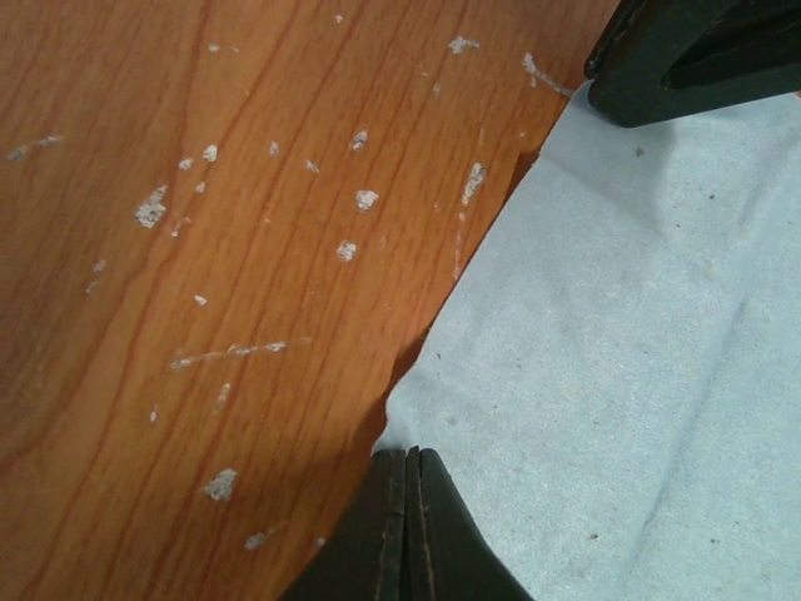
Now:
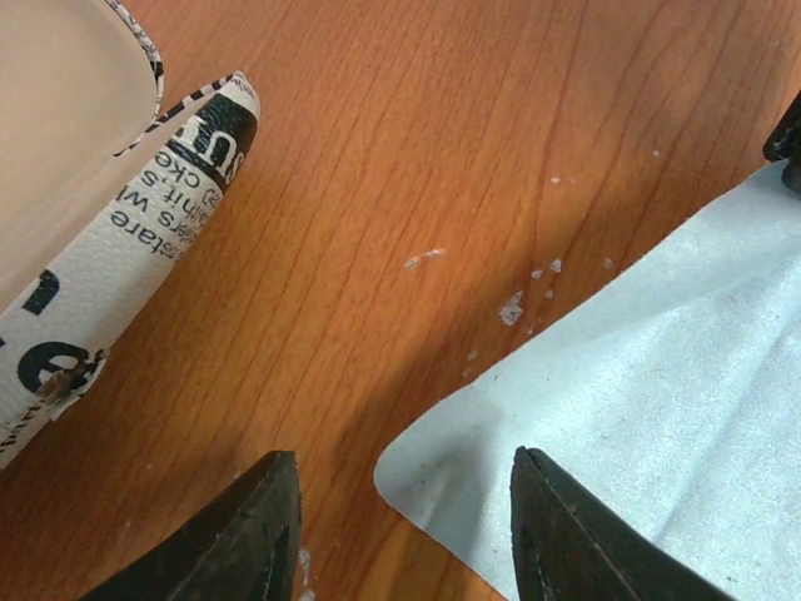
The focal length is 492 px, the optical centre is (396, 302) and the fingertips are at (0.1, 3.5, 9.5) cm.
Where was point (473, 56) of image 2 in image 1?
out of view
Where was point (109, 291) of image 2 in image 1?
out of view
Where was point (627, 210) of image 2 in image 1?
[301, 86]
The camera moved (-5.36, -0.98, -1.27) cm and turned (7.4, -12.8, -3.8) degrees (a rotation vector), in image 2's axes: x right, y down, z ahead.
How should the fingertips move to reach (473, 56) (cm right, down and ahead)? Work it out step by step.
Match in image 1: out of view, so can't triangulate
Depth by eye ≈ 14.2 cm
Right of the camera = (x − centre x) × depth / focal length = (473 − 396) × 14.2 / 492 = 2.2 cm
Down from the camera = (y − centre y) × depth / focal length = (56 − 302) × 14.2 / 492 = -7.1 cm
Offset = (right, down, depth) − fingertips = (2.2, -7.1, 14.2) − (0.1, 3.5, 9.5) = (2.1, -10.6, 4.7) cm
Between the fingers? no
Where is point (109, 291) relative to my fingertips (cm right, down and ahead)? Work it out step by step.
Match in image 1: out of view, so can't triangulate
Depth by eye ≈ 8.1 cm
Right of the camera = (x − centre x) × depth / focal length = (109 − 396) × 8.1 / 492 = -4.7 cm
Down from the camera = (y − centre y) × depth / focal length = (291 − 302) × 8.1 / 492 = -0.2 cm
Offset = (right, down, depth) − fingertips = (-4.7, -0.2, 8.1) − (0.1, 3.5, 9.5) = (-4.8, -3.7, -1.4) cm
Between the fingers? no
